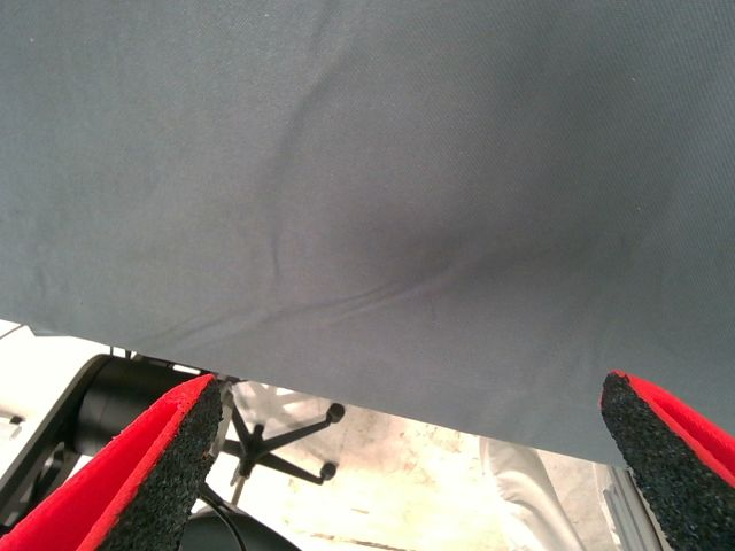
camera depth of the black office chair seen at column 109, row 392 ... 0.517 m
